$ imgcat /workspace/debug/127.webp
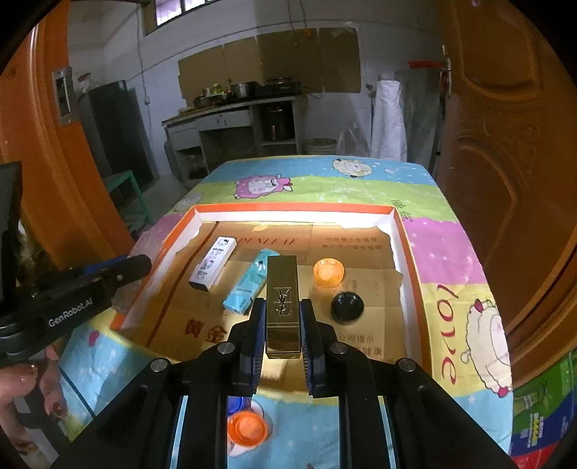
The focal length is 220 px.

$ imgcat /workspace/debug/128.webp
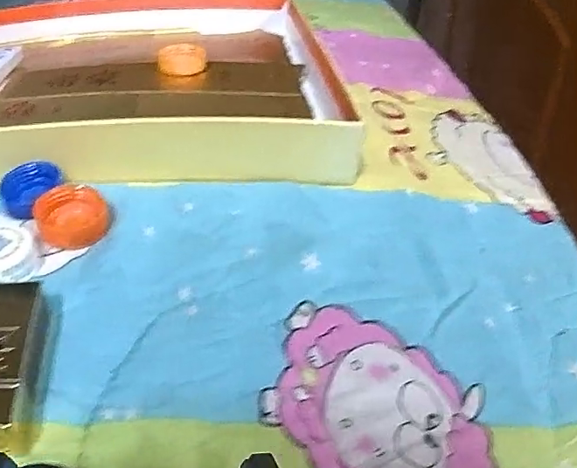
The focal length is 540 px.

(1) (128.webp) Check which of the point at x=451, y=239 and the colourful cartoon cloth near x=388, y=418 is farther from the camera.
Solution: the point at x=451, y=239
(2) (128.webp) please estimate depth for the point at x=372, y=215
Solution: 249 millimeters
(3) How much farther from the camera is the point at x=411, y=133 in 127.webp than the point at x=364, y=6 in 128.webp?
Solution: 664 millimeters
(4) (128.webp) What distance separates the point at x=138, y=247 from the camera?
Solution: 213 millimeters
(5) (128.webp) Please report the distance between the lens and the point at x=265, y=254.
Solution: 218 millimeters
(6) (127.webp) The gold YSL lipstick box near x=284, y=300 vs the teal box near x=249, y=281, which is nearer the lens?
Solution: the gold YSL lipstick box
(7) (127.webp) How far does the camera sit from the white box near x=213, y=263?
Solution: 247 millimeters
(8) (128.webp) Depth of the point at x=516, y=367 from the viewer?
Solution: 192 millimeters
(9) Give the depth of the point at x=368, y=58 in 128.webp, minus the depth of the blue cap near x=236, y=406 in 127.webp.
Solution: 280 millimeters
